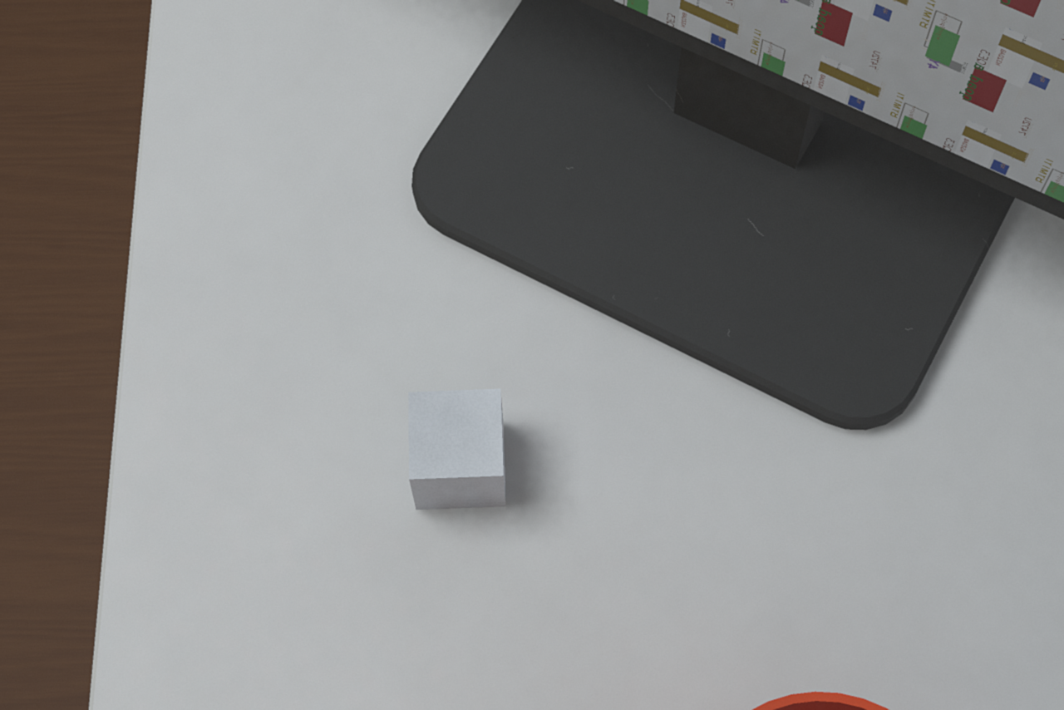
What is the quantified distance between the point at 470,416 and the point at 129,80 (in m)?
1.222

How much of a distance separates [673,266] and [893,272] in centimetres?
8.6

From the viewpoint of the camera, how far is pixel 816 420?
0.672 m

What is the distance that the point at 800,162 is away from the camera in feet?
2.318

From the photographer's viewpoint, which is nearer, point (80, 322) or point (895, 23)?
point (895, 23)

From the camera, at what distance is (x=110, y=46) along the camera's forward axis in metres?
1.776

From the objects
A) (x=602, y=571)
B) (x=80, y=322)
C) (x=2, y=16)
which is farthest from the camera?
(x=2, y=16)

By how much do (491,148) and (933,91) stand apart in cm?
19.1

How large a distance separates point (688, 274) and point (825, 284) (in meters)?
0.054

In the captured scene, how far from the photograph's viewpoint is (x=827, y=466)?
664 millimetres

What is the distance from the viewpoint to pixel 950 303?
68.0 centimetres

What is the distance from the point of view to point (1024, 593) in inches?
25.33

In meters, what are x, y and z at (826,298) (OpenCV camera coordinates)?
(0.115, -0.022, 0.682)

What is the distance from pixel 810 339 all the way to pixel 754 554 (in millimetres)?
87

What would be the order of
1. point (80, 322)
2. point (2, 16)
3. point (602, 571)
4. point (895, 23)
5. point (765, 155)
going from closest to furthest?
point (895, 23) → point (602, 571) → point (765, 155) → point (80, 322) → point (2, 16)

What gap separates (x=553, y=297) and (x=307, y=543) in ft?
0.450

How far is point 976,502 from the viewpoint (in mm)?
658

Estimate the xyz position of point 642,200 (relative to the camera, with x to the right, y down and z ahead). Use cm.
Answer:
(4.4, -6.2, 70.0)

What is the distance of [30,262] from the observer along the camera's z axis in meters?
1.678

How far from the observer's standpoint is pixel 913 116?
2.023ft

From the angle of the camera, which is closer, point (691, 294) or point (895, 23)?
point (895, 23)

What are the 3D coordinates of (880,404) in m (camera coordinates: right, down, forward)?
(0.132, 0.019, 0.664)

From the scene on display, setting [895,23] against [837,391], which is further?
[837,391]
